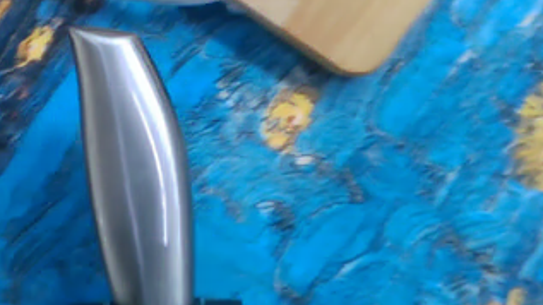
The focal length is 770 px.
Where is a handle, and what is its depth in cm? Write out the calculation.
Pixel: (136, 151)
Edge pixels: (90, 187), (187, 176)
Apparent size = sqrt((187 - 90)**2 + (187 - 176)**2) = 98 px
Physical size ~ 2.1 cm
Distance from the camera = focal length * physical size / apparent size = 770 * 2.1 / 98 = 16.5 cm
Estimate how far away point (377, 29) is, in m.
0.28
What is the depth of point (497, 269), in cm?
29.1
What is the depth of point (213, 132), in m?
0.29
